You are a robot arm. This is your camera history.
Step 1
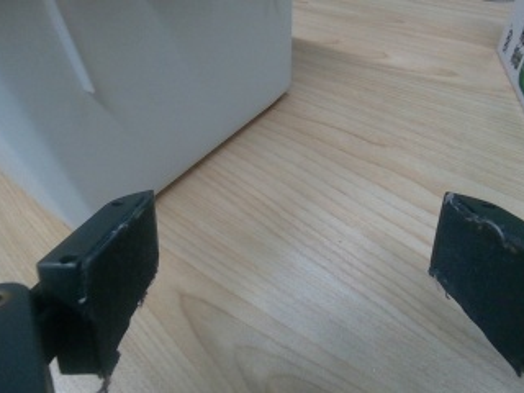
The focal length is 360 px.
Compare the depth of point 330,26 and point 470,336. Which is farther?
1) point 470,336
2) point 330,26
2
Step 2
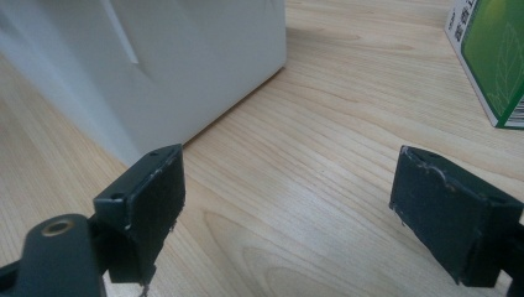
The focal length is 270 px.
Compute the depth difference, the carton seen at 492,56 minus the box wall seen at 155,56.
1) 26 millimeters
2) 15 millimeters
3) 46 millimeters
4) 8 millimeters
1
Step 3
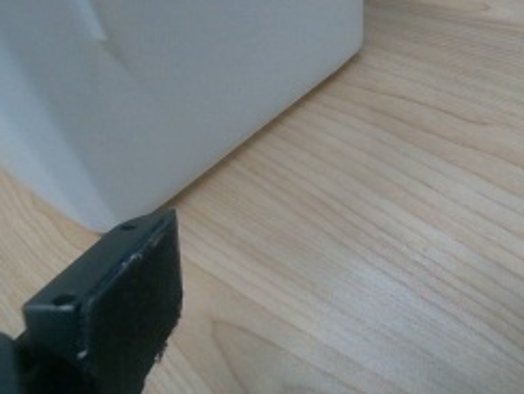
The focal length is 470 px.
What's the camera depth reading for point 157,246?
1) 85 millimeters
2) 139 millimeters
1
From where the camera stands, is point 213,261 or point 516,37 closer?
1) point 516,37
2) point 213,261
2
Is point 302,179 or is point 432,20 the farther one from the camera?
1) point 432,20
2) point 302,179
1
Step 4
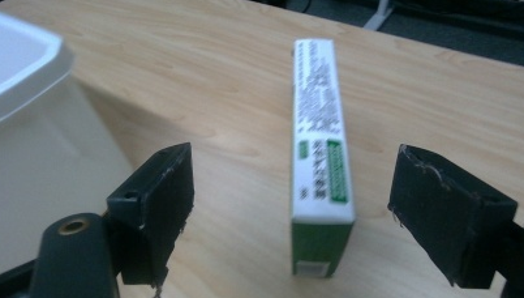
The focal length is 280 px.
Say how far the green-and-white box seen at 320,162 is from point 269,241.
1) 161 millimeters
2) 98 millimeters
2
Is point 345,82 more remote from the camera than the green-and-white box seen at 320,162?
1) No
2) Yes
2
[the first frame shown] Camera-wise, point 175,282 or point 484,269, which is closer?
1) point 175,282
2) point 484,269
2
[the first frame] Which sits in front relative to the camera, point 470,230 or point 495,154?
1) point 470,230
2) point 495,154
1
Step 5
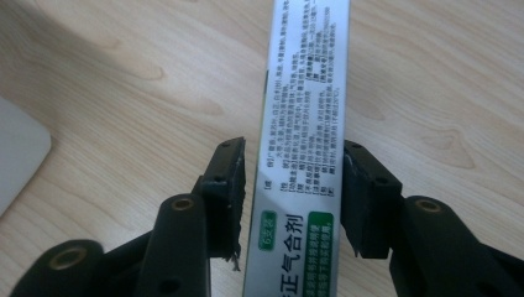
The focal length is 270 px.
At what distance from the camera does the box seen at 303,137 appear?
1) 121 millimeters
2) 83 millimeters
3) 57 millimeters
2
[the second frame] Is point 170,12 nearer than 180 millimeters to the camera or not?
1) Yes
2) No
1
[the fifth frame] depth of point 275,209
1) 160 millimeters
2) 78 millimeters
2
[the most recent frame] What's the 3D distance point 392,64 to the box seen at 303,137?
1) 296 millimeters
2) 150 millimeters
2
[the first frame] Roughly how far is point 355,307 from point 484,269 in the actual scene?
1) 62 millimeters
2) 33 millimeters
1
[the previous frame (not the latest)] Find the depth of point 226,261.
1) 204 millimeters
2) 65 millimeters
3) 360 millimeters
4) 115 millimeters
1
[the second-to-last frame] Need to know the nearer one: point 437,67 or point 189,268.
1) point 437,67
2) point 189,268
2
